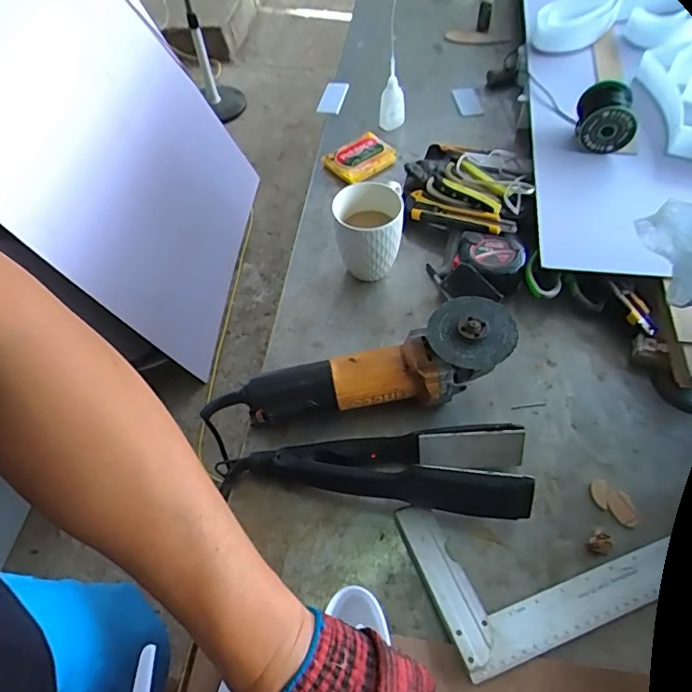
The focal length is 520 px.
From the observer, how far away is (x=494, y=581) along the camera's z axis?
47.6cm

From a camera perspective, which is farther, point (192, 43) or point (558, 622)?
point (192, 43)

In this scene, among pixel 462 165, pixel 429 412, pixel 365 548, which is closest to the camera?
pixel 365 548

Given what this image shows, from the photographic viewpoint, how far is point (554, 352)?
2.012ft

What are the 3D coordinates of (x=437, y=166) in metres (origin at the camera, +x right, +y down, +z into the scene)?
(0.134, -0.263, 0.765)

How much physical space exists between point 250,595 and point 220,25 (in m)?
2.44

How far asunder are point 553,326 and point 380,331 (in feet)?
0.69

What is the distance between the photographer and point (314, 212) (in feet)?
2.45

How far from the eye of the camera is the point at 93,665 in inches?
19.40

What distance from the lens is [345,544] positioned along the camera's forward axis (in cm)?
50.0

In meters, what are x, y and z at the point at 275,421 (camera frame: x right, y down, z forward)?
(-0.075, 0.080, 0.559)

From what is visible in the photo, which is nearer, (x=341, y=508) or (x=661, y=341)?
(x=341, y=508)

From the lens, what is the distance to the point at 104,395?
265mm

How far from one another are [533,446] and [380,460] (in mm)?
164

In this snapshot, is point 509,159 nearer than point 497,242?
No

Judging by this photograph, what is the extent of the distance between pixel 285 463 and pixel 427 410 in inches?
6.61

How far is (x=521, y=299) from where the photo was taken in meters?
0.65

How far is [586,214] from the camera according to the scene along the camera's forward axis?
81.1 cm

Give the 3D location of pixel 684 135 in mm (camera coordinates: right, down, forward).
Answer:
(463, -288, 717)

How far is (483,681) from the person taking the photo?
1.346 ft

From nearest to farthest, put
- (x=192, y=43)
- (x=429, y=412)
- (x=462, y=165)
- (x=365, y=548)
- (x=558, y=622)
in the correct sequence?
(x=558, y=622) → (x=365, y=548) → (x=429, y=412) → (x=462, y=165) → (x=192, y=43)

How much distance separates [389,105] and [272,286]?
0.92m

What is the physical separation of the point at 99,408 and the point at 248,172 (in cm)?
173.6
